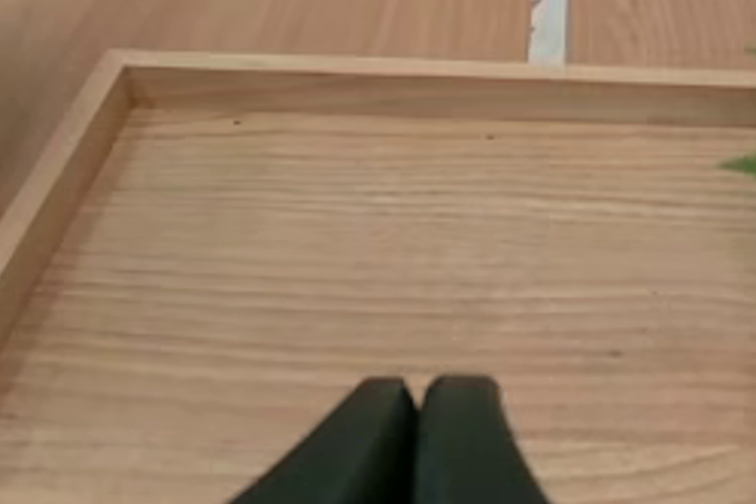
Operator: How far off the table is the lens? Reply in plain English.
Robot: It's 0.217 metres up.
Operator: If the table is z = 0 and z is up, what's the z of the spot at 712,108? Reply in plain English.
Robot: Its height is 0.016 metres.
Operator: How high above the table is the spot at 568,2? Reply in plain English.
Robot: It's 0.000 metres up.
